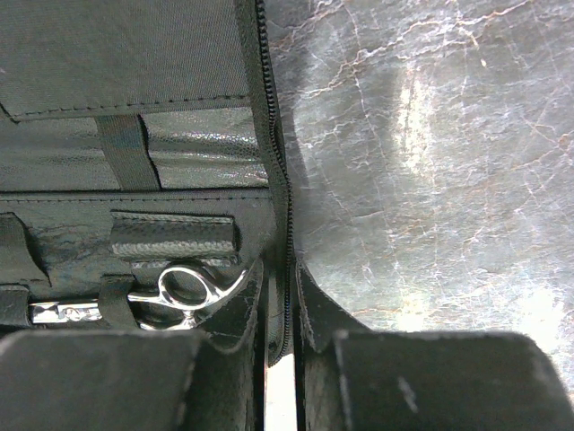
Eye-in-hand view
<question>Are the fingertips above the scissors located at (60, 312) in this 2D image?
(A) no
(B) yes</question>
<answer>(B) yes</answer>
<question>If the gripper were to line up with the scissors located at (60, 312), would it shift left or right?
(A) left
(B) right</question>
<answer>(A) left</answer>
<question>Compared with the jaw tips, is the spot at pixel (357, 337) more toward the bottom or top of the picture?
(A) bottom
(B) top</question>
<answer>(A) bottom</answer>
